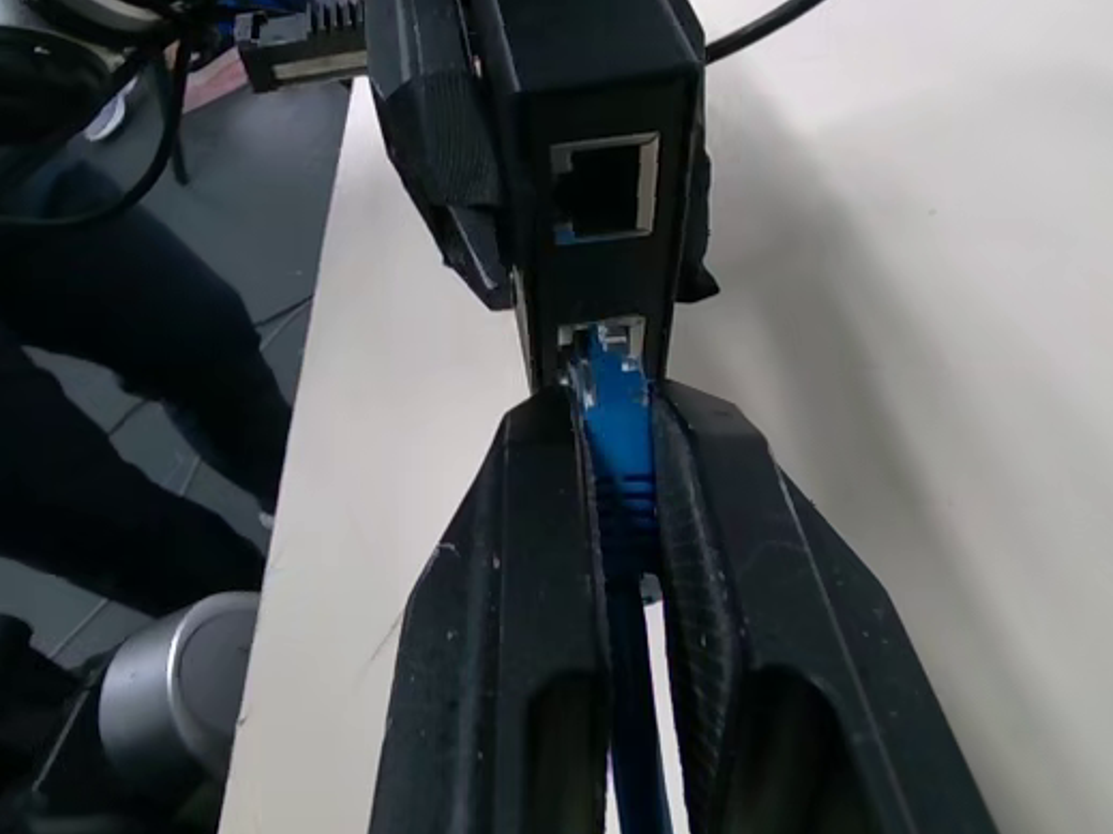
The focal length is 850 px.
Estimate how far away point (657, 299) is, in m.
0.109
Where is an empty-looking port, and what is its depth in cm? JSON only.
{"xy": [601, 179], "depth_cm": 9.6}
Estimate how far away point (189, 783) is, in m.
0.374
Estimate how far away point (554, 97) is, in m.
0.088
